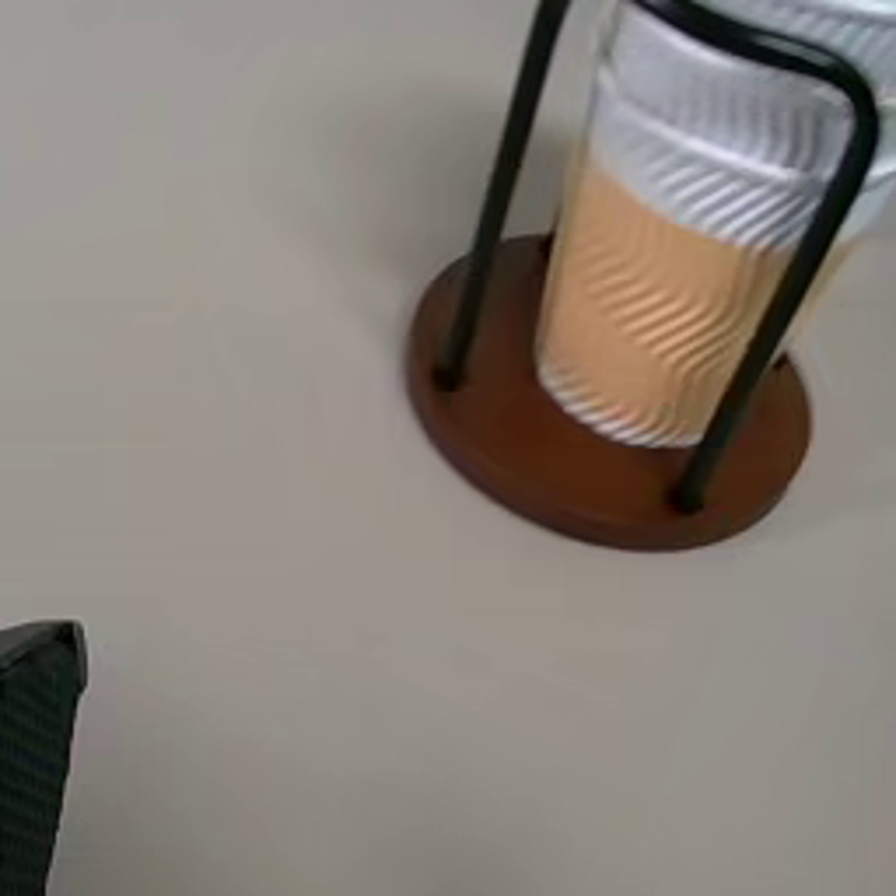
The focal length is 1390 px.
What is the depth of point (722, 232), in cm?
28.2
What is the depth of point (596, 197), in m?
0.297
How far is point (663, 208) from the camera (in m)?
0.284
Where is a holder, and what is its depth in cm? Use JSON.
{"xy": [530, 456], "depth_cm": 32.8}
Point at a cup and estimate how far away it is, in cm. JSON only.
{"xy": [680, 229], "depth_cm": 28.5}
